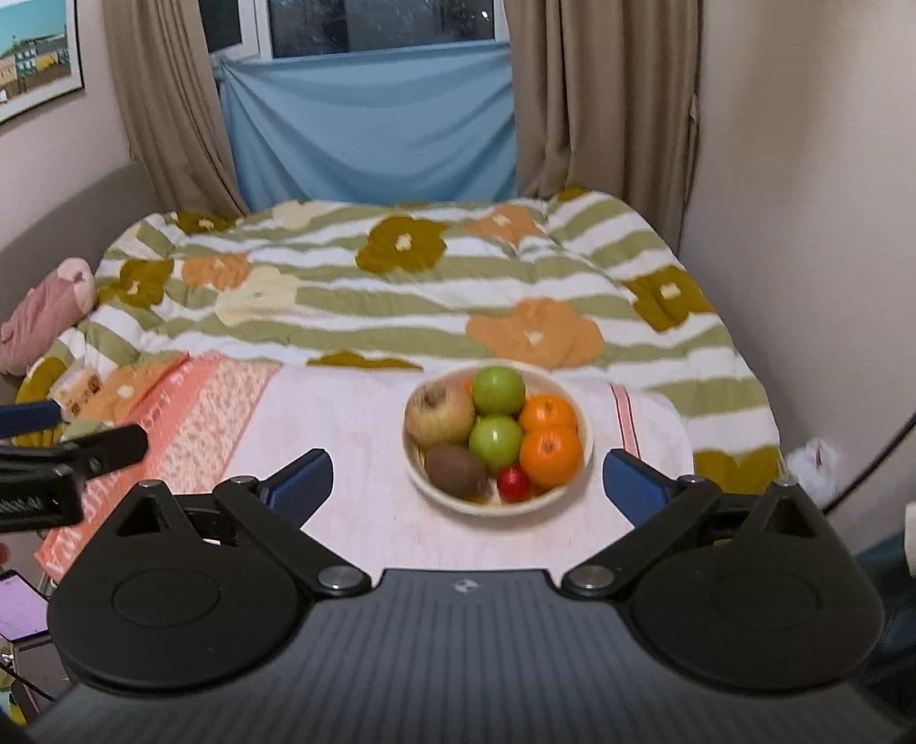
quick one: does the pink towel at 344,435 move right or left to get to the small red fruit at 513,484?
right
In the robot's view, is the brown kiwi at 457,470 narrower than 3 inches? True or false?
true
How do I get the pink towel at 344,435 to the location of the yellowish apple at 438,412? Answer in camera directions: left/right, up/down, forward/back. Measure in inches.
4.5 inches to the right / 1.5 inches up / 2.4 inches back
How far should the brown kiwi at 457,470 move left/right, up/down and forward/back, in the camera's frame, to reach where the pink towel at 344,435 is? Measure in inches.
5.2 inches to the left / 0.5 inches up / 3.7 inches forward
